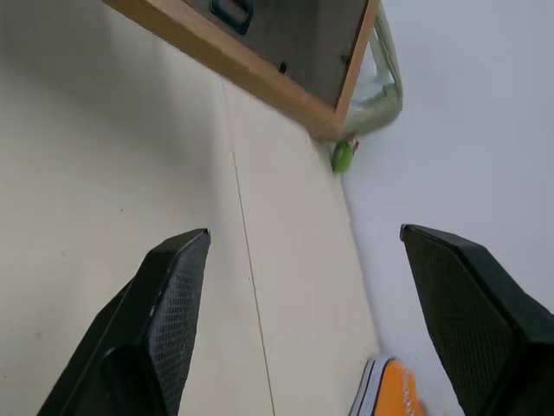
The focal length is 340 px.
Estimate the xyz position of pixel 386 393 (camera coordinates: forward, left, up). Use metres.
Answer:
(0.462, -0.151, -0.250)

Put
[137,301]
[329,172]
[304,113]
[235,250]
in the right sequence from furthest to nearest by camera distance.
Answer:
1. [329,172]
2. [235,250]
3. [304,113]
4. [137,301]

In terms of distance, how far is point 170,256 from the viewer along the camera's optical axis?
7.6 centimetres

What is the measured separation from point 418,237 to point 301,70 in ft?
0.411

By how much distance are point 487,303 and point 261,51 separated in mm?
145

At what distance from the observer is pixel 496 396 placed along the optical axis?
6.2cm

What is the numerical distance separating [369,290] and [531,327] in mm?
625

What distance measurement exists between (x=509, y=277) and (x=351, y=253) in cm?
56.0

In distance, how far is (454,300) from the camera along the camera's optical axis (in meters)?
0.074

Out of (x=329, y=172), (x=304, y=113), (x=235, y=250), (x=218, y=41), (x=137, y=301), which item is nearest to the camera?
(x=137, y=301)

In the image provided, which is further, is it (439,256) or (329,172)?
(329,172)

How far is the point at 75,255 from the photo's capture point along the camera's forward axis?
0.162m

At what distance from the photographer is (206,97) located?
0.995 feet

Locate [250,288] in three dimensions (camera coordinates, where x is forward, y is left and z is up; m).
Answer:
(0.291, 0.021, -0.067)

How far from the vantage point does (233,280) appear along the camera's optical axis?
0.892ft

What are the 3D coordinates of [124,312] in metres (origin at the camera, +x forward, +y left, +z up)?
(0.063, 0.028, -0.019)

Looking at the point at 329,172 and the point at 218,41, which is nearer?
the point at 218,41

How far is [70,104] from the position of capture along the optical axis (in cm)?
18.2

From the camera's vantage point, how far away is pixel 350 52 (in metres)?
0.205

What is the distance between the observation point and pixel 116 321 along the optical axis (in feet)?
0.200

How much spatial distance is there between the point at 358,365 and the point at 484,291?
1.587 ft

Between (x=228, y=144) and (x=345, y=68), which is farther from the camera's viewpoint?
(x=228, y=144)

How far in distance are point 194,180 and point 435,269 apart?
0.673 ft
